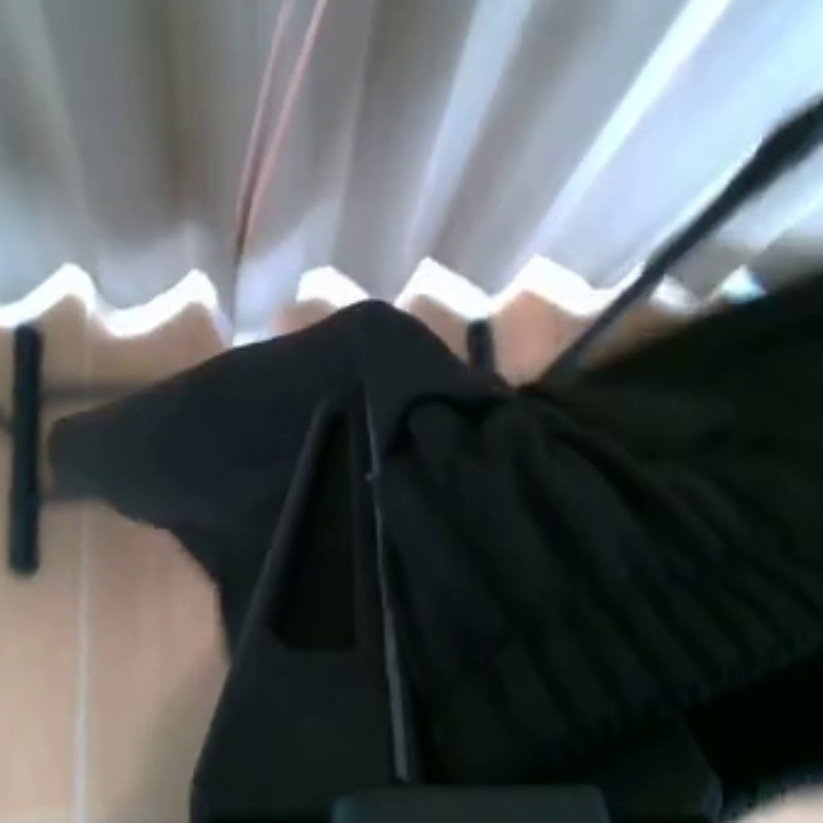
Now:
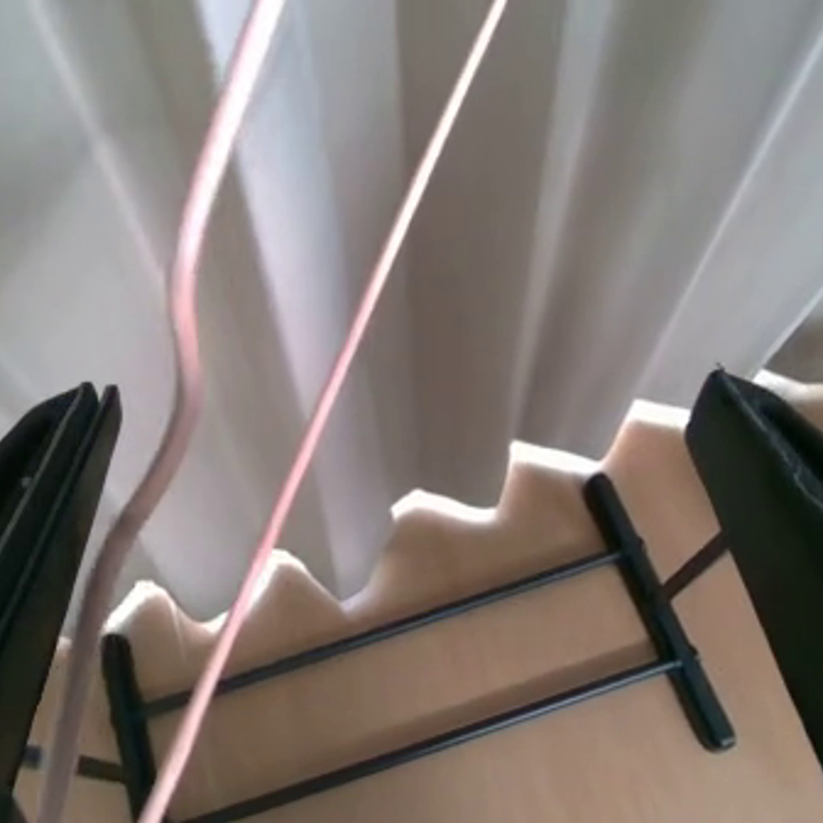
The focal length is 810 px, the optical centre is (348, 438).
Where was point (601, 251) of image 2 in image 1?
[533, 92]
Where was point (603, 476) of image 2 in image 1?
[488, 324]
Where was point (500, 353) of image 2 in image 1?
[426, 155]
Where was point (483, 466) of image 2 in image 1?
[389, 262]
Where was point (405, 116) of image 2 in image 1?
out of view
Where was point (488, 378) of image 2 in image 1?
[411, 177]
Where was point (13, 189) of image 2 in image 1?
out of view
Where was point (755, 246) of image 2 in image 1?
[663, 139]
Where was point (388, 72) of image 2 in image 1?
out of view
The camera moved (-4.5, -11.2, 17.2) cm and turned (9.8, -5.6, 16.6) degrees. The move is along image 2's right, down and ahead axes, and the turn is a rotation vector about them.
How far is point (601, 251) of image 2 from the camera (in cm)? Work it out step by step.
Match in image 1: (533, 92)
Lens distortion: small
Without the rotation = (533, 92) rotated by (-9.8, 5.6, -16.6) degrees = (519, 192)
Disparity in x = 519 − 601 = -82 px
Pixels from centre = 519 − 348 = 171 px
Depth = (focal length × move right − pixels from centre × move ahead) ÷ disparity = (810 × (-4.5) − 171 × 17.2) ÷ (-82) = (-3645 − 2941.2) ÷ (-82) = -6586.2 ÷ (-82) = 80.3 cm
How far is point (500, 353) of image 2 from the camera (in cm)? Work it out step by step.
Match in image 1: (426, 155)
Lens distortion: small
Without the rotation = (426, 155) rotated by (-9.8, 5.6, -16.6) degrees = (438, 278)
Disparity in y = 278 − 353 = -75 px
Pixels from centre = 278 − 438 = -160 px
Depth = (focal length × move down − pixels from centre × move ahead) ÷ disparity = (810 × (-11.2) − (-160) × 17.2) ÷ (-75) = (-9072 − (-2752)) ÷ (-75) = -6320 ÷ (-75) = 84.3 cm
